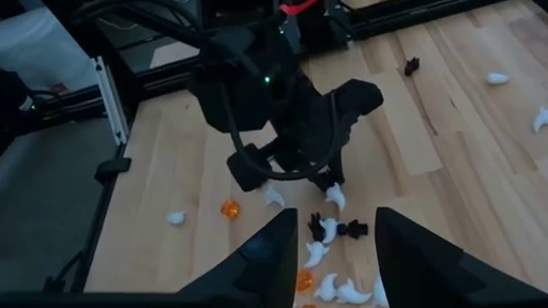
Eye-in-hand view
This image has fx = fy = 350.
Input: Along the camera's viewing axis, how much farther is the spot at (41, 25) than the spot at (369, 267)? Use cm.
Output: Approximately 141.9cm.
Input: Of the spot at (442, 293) and the spot at (421, 36), which one is farther from the camera?
Output: The spot at (421, 36).
Input: How far would I have to move to get from the spot at (369, 267) to the spot at (349, 54) in a straight line? Use cm.
Output: Approximately 38.2cm.
Input: From the camera, how far is the spot at (430, 163)? Use cm.
Output: Approximately 41.5cm.
Input: Estimate how far from the lens the spot at (349, 54) is. Use cm.
Output: Approximately 60.0cm.
Input: Quick one: depth of the spot at (311, 256)? Use cm.
Output: Approximately 37.7cm.
